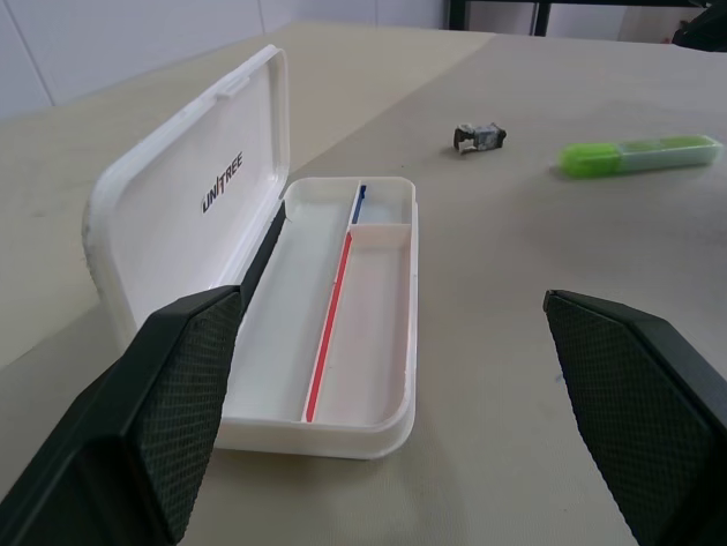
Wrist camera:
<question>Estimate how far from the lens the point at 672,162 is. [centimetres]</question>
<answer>It's roughly 33.5 centimetres from the lens.</answer>
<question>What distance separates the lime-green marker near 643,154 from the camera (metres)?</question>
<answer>About 0.328 metres from the camera.</answer>
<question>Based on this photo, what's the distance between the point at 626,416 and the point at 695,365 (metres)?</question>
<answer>~0.014 metres</answer>
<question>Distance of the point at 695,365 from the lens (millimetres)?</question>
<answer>Roughly 66 millimetres from the viewpoint.</answer>
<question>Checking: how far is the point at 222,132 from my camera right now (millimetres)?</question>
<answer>I'd estimate 198 millimetres.</answer>
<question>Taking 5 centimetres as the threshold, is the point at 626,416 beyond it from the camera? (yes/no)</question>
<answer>Yes</answer>
